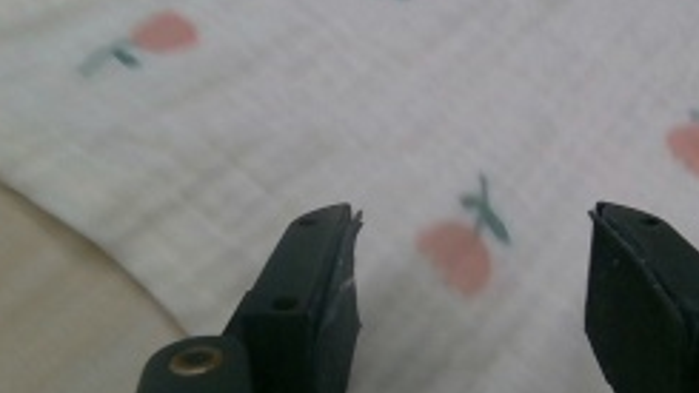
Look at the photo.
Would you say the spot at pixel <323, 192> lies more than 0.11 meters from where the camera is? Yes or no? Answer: Yes
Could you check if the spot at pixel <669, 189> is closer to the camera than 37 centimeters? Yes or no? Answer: Yes
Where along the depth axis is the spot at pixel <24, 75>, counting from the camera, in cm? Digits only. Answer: 15.4
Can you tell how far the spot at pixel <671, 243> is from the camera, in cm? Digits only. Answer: 8.0
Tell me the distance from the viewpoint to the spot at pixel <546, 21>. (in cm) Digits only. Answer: 17.9
